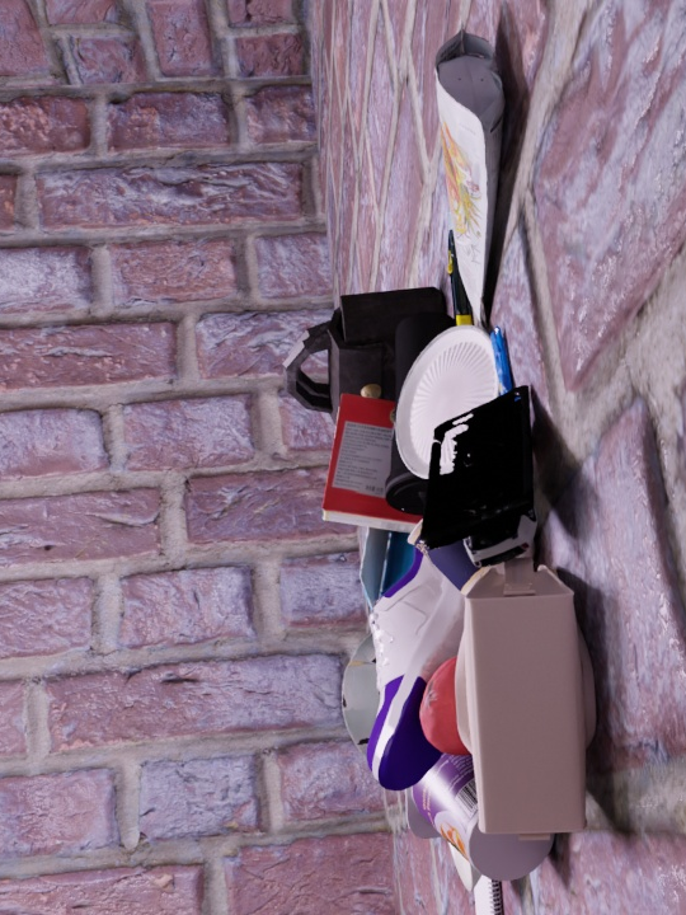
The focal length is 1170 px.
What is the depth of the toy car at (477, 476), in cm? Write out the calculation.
Edges: (508, 391), (480, 566)
Real span parallel to the image plane: about 14.2 cm
Apparent span = sqrt((508 - 480)^2 + (566 - 391)^2) = 177 px
Depth = focal length * real span / apparent span = 1170 * 14.2 / 177 = 93.9 cm
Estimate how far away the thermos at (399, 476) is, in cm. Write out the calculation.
Edges: (428, 312), (396, 509)
Real span parallel to the image plane: about 21.5 cm
Apparent span = sqrt((428 - 396)^2 + (509 - 312)^2) = 200 px
Depth = focal length * real span / apparent span = 1170 * 21.5 / 200 = 125.8 cm
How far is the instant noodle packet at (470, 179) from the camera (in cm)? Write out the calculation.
Edges: (466, 32), (486, 327)
Real span parallel to the image plane: about 27.1 cm
Apparent span = sqrt((486 - 466)^2 + (327 - 32)^2) = 296 px
Depth = focal length * real span / apparent span = 1170 * 27.1 / 296 = 107.1 cm
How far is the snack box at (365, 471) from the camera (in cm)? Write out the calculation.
Edges: (371, 397), (371, 527)
Real span parallel to the image plane: about 14.6 cm
Apparent span = 527 - 397 = 130 px
Depth = focal length * real span / apparent span = 1170 * 14.6 / 130 = 131.4 cm
